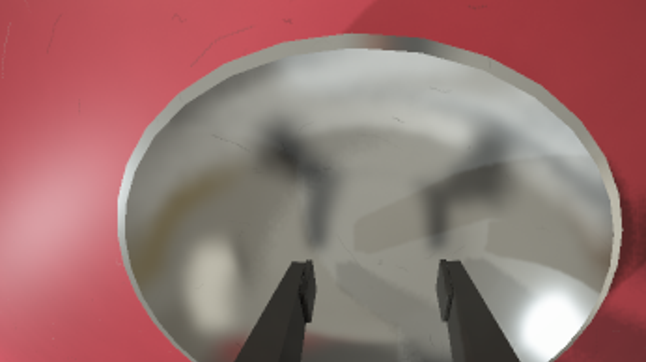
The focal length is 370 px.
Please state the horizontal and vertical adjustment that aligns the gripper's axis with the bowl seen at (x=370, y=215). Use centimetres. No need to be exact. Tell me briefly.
Jog 0 centimeters left and 2 centimeters up.
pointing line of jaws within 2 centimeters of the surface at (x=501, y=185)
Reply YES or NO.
NO.
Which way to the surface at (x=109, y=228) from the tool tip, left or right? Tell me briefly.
From what I can see, left.
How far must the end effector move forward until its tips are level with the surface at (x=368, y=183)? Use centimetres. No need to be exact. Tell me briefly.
Roughly 1 centimeter.
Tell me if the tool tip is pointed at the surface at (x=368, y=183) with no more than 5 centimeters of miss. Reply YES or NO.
YES.
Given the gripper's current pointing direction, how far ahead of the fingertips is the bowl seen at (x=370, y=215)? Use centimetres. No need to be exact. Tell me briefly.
The bowl seen at (x=370, y=215): 1 centimeter.
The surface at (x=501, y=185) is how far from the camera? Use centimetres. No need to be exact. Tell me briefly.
Somewhere near 11 centimeters.
